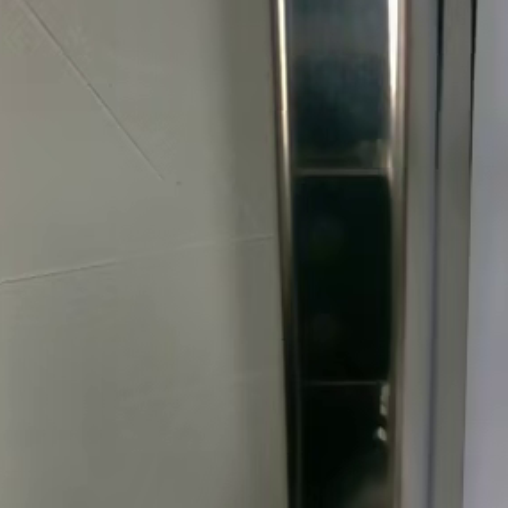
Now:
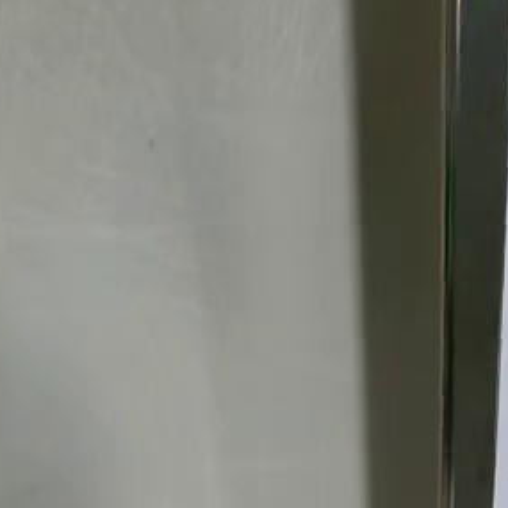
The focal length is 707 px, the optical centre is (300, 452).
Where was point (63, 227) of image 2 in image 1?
out of view
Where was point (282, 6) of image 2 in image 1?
out of view
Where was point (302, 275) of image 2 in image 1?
out of view
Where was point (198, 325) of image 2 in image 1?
out of view
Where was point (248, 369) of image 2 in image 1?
out of view
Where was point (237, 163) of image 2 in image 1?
out of view
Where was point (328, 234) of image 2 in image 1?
out of view
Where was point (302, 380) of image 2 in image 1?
out of view
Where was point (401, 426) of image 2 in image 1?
out of view
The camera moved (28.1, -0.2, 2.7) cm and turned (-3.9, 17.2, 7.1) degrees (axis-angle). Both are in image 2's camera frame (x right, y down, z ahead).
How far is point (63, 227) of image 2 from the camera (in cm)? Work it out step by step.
Match in image 1: out of view, so can't triangulate
Estimated depth ≈ 13.4 cm
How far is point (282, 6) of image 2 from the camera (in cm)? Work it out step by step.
Match in image 1: out of view, so can't triangulate
Estimated depth ≈ 13.1 cm
